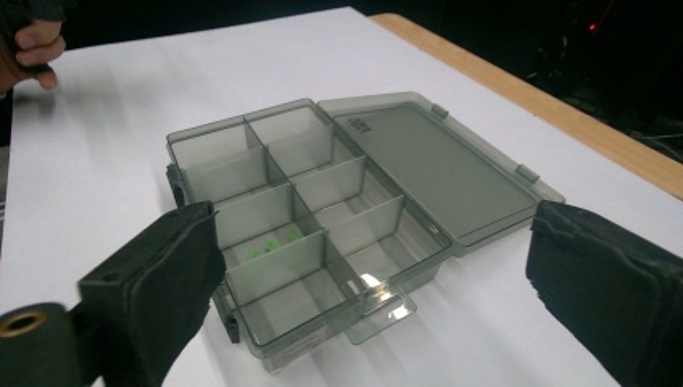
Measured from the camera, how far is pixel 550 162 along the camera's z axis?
13.73 inches

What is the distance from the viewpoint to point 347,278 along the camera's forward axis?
21.1 centimetres

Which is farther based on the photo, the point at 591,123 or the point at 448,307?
the point at 591,123

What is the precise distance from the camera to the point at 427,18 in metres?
1.308

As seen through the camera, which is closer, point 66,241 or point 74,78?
point 66,241

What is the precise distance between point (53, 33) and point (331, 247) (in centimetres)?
33.6

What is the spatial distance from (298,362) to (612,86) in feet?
5.697

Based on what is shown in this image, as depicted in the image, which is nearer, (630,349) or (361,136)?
(630,349)

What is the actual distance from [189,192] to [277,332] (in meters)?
0.123

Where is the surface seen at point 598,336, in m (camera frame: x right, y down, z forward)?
(0.052, 0.029, 0.070)

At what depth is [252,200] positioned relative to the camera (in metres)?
0.237

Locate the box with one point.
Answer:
[322,218]

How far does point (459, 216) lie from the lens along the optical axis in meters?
0.280

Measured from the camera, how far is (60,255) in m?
0.245

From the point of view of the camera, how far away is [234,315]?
19.1 centimetres

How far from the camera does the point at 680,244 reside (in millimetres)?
283

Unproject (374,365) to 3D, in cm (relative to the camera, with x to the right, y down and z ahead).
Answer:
(2.0, 10.1, 20.5)

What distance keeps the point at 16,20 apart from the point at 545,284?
0.441 m
